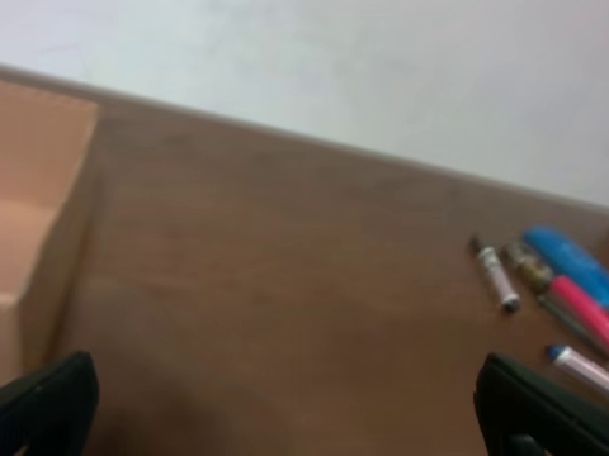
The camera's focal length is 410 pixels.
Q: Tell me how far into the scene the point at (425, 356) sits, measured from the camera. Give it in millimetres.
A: The depth is 361 mm.
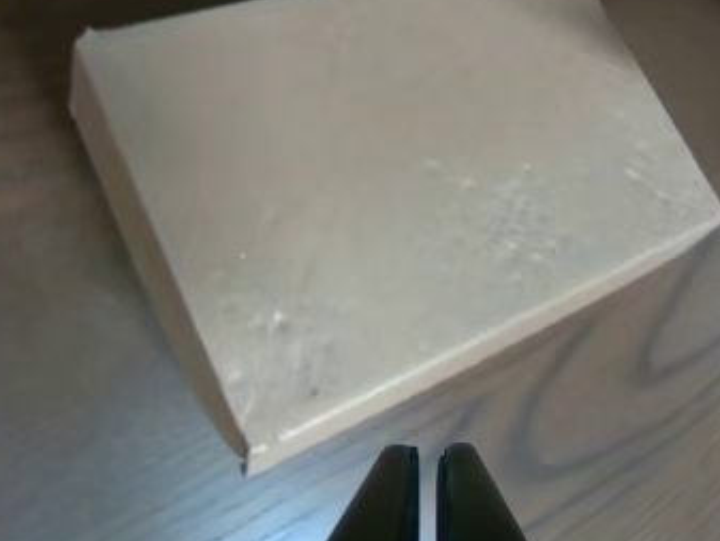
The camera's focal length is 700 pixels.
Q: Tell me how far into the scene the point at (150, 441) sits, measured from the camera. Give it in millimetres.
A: The depth is 310 mm.
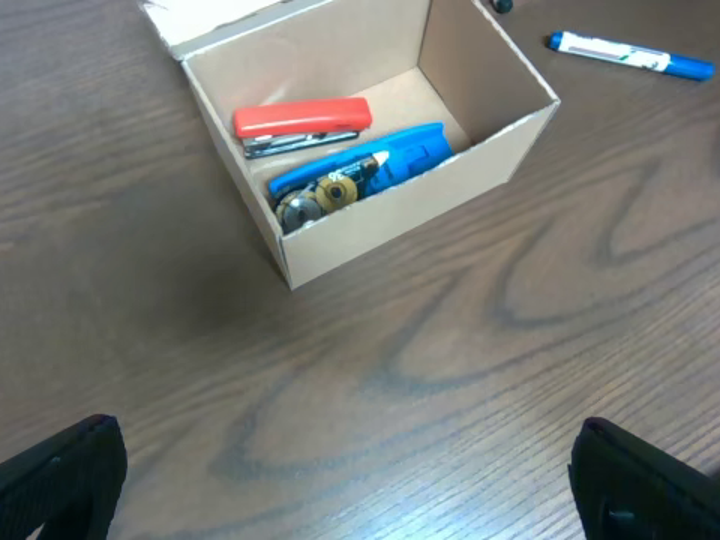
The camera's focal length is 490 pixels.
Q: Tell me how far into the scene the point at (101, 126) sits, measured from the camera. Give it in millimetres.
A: The depth is 388 mm.
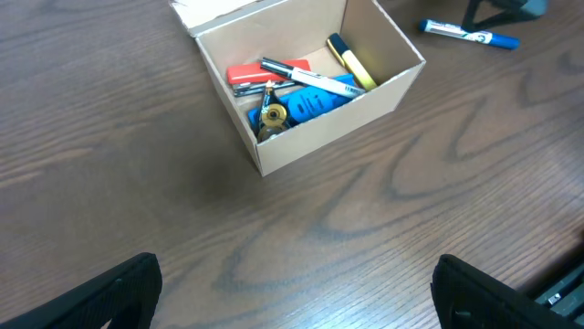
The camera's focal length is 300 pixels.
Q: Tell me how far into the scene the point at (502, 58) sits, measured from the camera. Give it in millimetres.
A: The depth is 416 mm.
